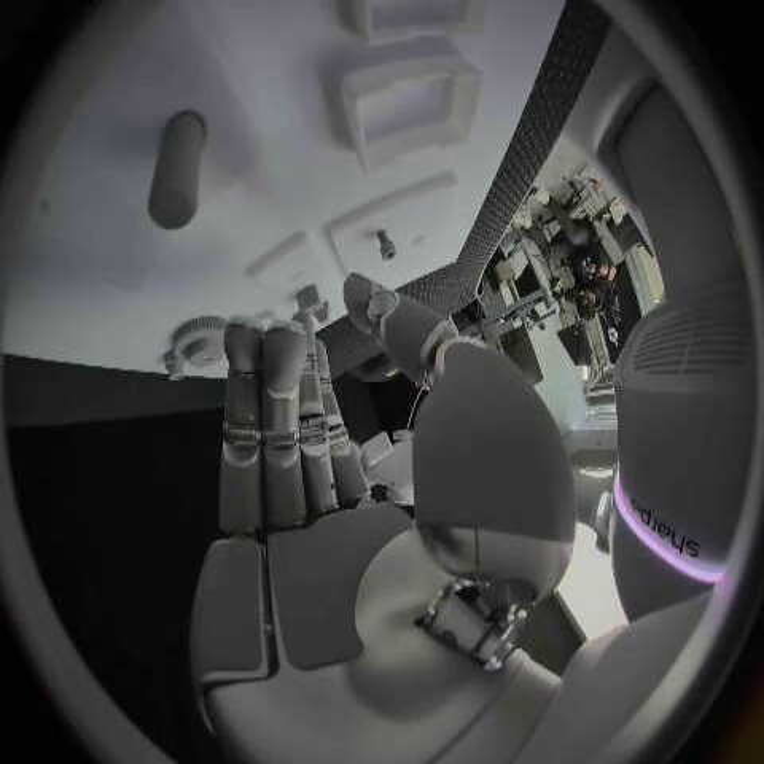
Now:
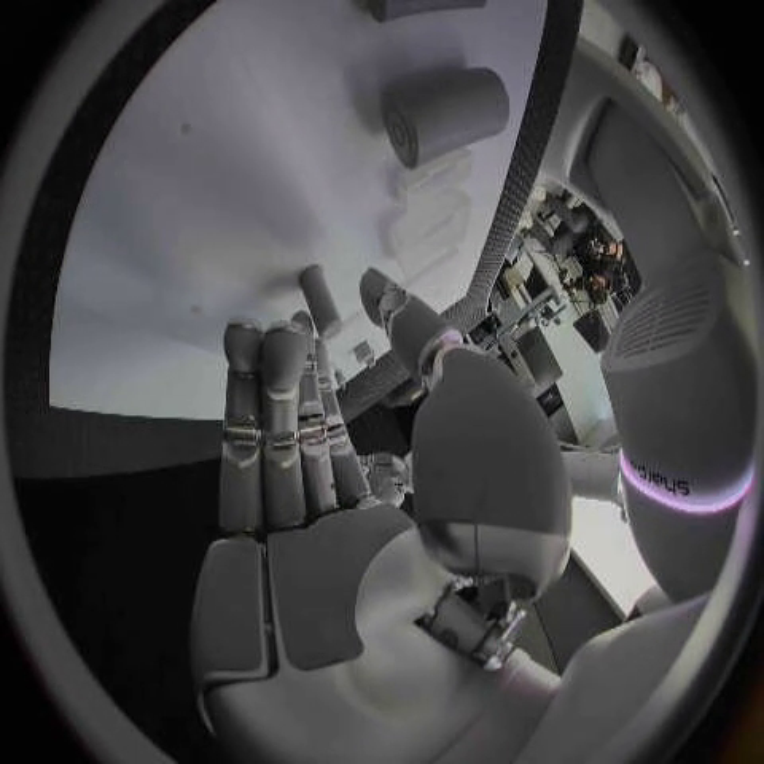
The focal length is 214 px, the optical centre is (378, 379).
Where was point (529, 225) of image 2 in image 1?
[527, 224]
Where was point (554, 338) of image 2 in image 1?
[538, 342]
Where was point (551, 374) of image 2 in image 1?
[533, 377]
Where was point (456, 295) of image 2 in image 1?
[442, 257]
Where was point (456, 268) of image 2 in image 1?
[446, 212]
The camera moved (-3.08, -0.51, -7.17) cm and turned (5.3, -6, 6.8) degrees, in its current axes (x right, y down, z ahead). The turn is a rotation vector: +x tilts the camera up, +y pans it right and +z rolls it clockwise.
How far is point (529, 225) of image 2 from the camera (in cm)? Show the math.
Same point in image 1: (527, 224)
Lens distortion: too large to triangulate
Depth: about 169.6 cm
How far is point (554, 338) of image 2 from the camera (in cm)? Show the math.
Same point in image 1: (538, 342)
Lens distortion: too large to triangulate
Depth: about 250.0 cm
